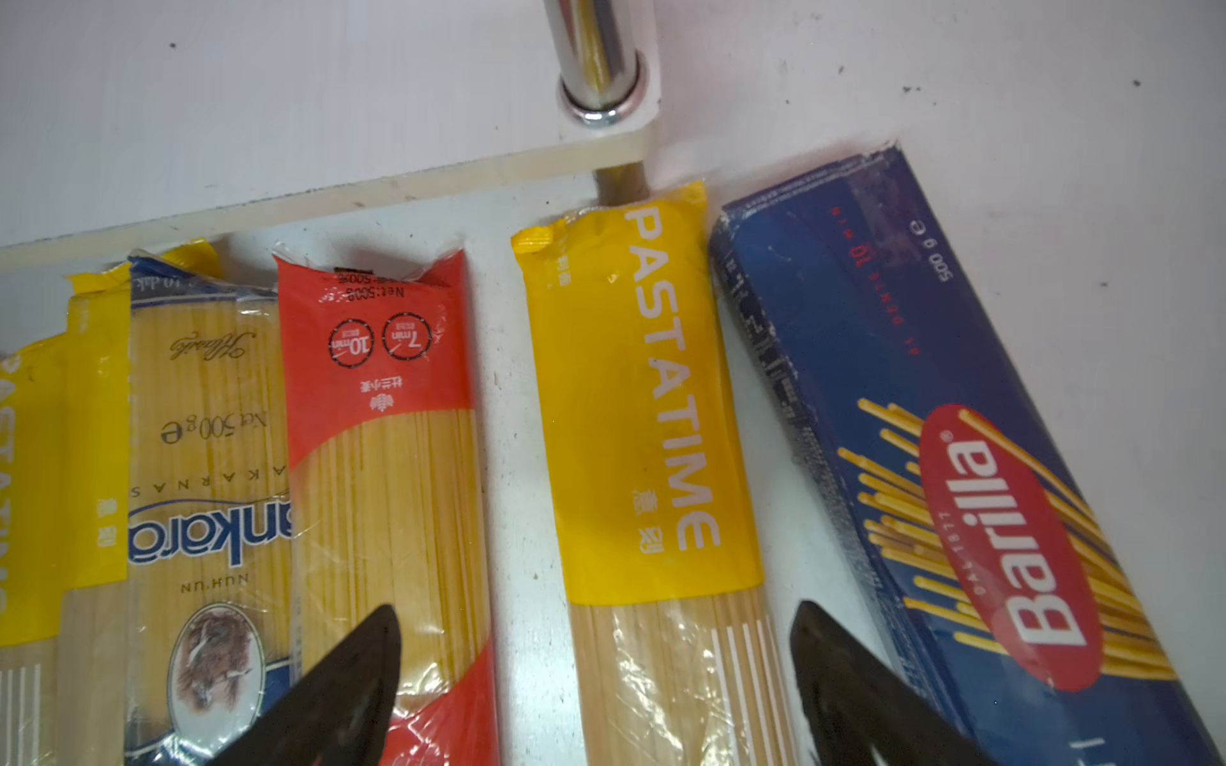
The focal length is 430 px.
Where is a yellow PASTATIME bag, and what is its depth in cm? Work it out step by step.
Position in the image: (653, 509)
Endpoints: (607, 210), (667, 598)
Span in the image = √((667 − 607)² + (598 − 210)²) = 393 px
Physical span ≈ 15.1 cm
Distance from the camera = focal length × physical span ÷ span in the image = 430 × 15.1 ÷ 393 = 16.5 cm
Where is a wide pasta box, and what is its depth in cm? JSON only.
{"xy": [1011, 613], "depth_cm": 13.2}
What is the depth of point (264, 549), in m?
0.19
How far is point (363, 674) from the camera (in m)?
0.08
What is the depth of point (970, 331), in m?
0.14
